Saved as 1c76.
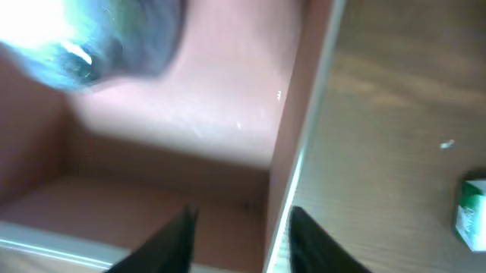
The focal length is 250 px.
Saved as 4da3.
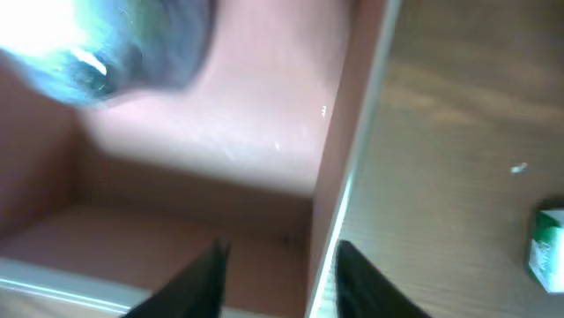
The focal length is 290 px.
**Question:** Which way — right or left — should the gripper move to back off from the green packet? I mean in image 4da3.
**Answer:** left

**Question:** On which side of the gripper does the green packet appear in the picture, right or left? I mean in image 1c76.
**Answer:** right

